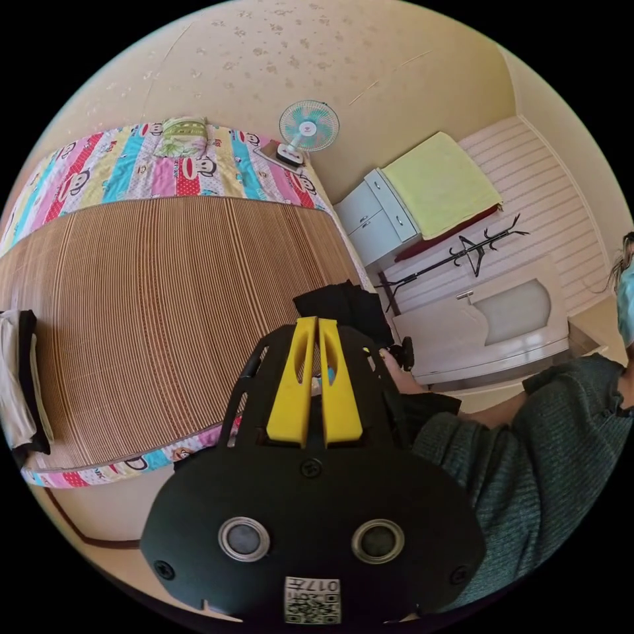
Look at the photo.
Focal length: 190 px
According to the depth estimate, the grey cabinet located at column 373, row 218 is 1.93 meters from the camera.
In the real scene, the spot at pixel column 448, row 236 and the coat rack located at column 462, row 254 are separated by 0.27 meters, point to point.
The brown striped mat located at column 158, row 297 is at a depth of 0.44 meters.
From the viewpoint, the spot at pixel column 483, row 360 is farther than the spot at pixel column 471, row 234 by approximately 0.32 meters.
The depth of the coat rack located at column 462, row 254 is 1.65 meters.
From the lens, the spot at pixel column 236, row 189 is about 0.72 meters away.
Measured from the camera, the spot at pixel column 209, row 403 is 0.45 meters away.
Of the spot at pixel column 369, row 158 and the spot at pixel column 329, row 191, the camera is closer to the spot at pixel column 369, row 158.
